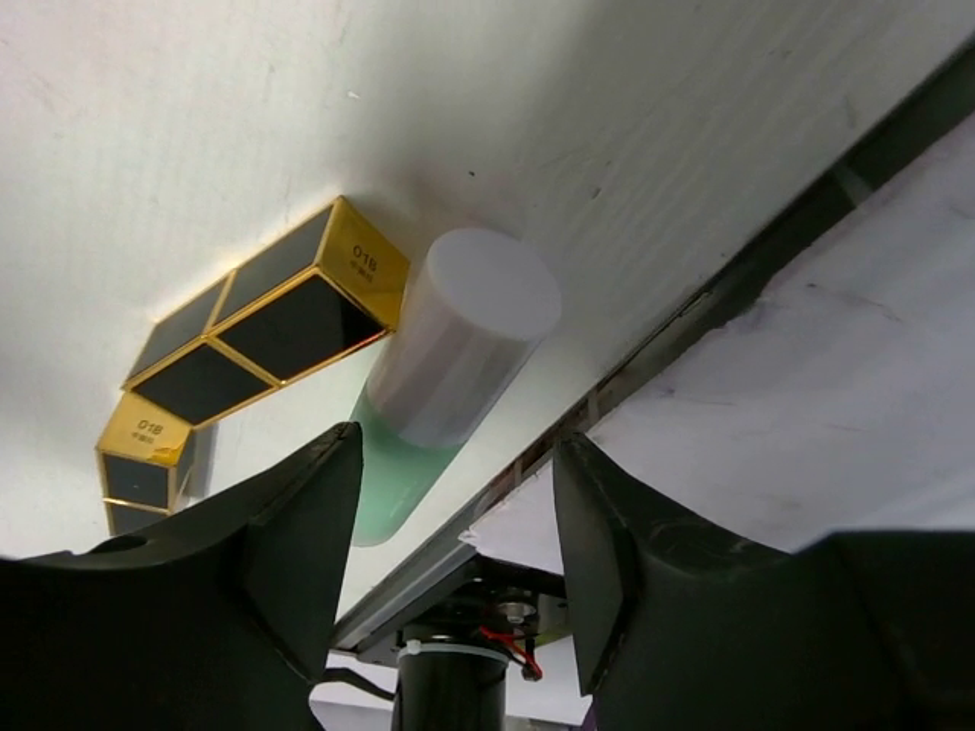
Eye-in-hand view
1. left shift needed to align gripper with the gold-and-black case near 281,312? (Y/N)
Y
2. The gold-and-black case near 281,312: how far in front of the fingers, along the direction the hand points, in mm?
6 mm
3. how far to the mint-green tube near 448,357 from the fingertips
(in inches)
1.4 in
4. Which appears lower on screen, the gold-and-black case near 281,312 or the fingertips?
the fingertips
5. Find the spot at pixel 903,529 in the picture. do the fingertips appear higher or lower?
higher
